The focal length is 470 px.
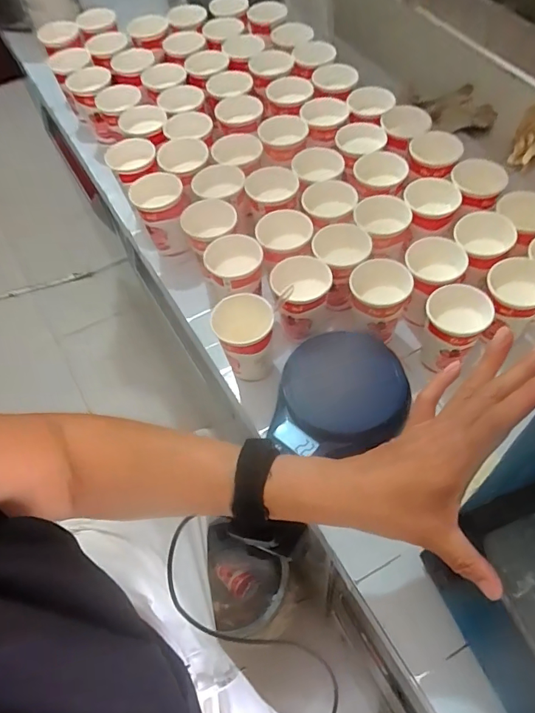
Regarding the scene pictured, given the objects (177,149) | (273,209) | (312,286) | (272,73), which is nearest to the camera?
(312,286)

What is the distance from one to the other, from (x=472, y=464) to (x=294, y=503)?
12.5cm

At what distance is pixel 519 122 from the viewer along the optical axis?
0.858m

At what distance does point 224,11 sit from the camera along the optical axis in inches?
38.34

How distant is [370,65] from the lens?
1.027 m

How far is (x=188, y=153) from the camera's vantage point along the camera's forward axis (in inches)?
28.85

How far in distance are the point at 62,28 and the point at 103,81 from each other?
7.41 inches

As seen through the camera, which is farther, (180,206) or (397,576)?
(180,206)

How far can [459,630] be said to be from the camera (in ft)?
1.222

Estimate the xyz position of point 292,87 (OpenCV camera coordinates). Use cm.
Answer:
(4.5, -37.7, 81.4)

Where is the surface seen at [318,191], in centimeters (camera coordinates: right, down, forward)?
(7.1, -19.3, 66.0)

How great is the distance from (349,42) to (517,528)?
3.315 feet

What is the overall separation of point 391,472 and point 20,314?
1.908 m

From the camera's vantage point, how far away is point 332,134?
2.447 feet

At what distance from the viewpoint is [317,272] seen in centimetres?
57.6

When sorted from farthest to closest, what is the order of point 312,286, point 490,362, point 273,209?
point 273,209 → point 312,286 → point 490,362

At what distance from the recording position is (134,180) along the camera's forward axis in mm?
732

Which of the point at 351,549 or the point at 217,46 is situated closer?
the point at 351,549

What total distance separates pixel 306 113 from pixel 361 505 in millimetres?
633

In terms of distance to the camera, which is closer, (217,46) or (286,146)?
(286,146)

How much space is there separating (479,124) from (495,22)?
8.29 inches

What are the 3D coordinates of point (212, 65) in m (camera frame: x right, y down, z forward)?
(-0.077, -0.427, 0.865)

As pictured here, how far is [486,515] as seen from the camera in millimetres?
314
